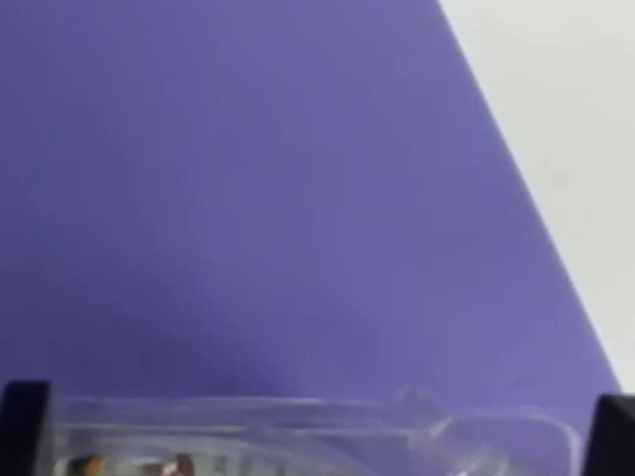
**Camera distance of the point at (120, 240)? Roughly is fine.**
about 23 cm

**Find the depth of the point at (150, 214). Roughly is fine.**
about 23 cm

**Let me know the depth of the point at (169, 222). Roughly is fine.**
about 23 cm

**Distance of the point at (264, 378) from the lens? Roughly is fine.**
about 23 cm

